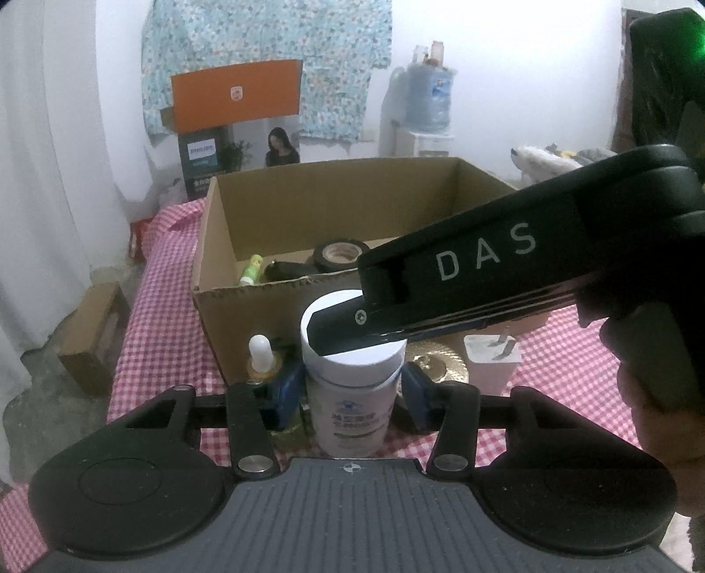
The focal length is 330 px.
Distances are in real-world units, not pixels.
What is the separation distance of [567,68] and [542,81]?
0.316 meters

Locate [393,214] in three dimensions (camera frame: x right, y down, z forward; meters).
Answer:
(0.047, -0.092, 0.398)

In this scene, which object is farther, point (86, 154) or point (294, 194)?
point (86, 154)

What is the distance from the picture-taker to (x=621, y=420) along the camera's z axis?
8.05 inches

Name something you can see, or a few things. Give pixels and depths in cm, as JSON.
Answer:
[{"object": "white bottle", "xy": [353, 397], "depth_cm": 13.3}, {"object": "small dropper bottle", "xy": [261, 357], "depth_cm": 15.4}, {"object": "open cardboard box", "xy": [247, 318], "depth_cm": 17.6}, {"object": "white plug adapter", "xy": [491, 359], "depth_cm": 21.2}, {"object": "gold disc", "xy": [436, 359], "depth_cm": 21.6}]

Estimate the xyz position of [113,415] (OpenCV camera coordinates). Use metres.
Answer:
(-0.197, 0.103, 0.203)

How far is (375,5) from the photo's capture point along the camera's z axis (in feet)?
4.093

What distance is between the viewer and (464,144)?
6.040ft

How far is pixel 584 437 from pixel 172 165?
1861 mm

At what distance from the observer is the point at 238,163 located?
102.1 centimetres

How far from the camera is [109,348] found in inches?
27.32

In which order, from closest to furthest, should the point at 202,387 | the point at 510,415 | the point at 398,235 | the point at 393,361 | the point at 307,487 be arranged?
1. the point at 307,487
2. the point at 510,415
3. the point at 393,361
4. the point at 202,387
5. the point at 398,235

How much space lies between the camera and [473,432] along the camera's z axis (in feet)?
0.242

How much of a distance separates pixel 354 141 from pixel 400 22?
0.750 metres

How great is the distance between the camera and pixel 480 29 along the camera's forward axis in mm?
1400

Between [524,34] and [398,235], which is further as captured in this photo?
[524,34]

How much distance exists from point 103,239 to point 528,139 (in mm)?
2528

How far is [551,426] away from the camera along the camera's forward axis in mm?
73
